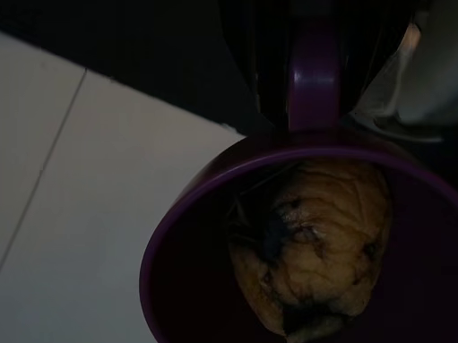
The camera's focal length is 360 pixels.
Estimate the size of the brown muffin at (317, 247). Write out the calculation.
Physical size ≈ 5.6 cm
Endpoints: (244, 293), (390, 202)
Size in pixels = sqrt((390 - 244)^2 + (293 - 202)^2) = 172 px
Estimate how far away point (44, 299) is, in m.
0.673
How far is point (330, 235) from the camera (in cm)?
10.1
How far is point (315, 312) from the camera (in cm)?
10.6
